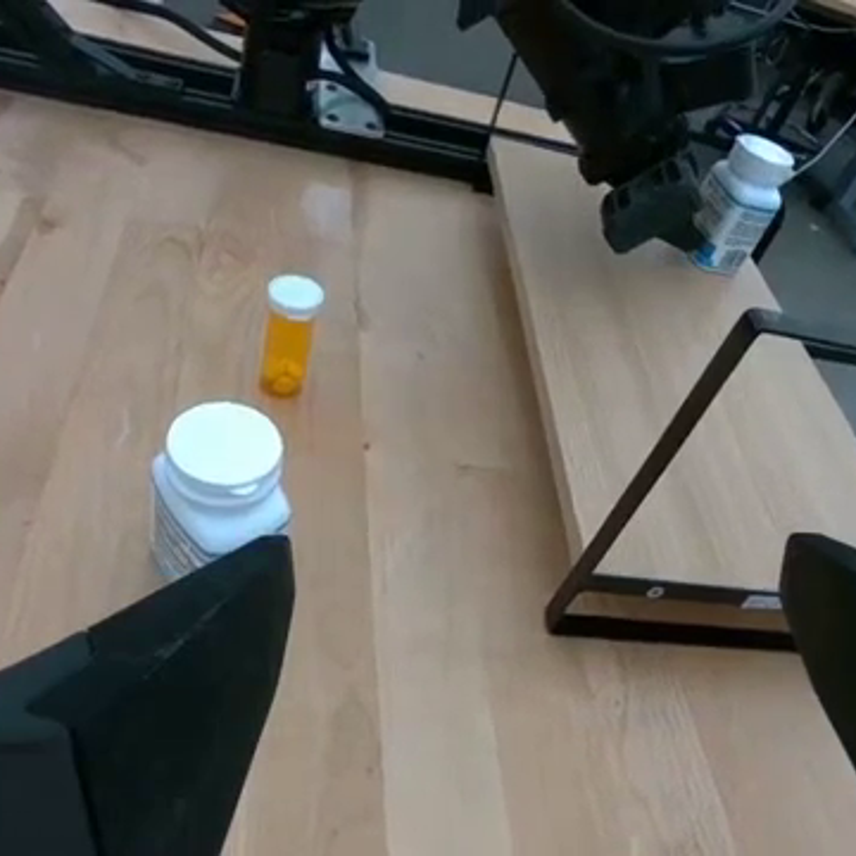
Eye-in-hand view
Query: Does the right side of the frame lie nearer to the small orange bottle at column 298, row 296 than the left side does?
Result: no
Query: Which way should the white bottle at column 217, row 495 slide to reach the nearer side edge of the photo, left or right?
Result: left
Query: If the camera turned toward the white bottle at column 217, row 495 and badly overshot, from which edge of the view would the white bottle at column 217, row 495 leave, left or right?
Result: right
